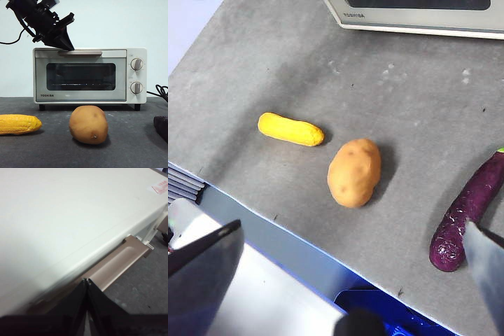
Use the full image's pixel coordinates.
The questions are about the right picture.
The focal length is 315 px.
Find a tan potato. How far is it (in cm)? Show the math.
Pixel: (353, 173)
Edge pixels: (339, 203), (370, 140)
Size in pixels = √((370 - 339)² + (203 - 140)²) = 70 px
Physical size ≈ 9.1 cm
Distance from the camera = focal length · physical size / size in pixels = 315 · 9.1 / 70 = 41.0 cm
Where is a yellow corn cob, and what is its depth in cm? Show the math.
Pixel: (291, 129)
Edge pixels: (288, 141), (293, 120)
Size in pixels = √((293 - 288)² + (141 - 120)²) = 22 px
Physical size ≈ 3.5 cm
Distance from the camera = focal length · physical size / size in pixels = 315 · 3.5 / 22 = 50.1 cm
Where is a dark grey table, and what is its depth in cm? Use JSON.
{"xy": [265, 62], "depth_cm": 65.3}
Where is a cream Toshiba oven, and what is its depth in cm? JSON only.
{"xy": [441, 15], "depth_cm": 41.7}
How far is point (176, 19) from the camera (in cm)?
124.0
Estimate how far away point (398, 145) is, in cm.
43.7
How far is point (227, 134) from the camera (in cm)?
61.2
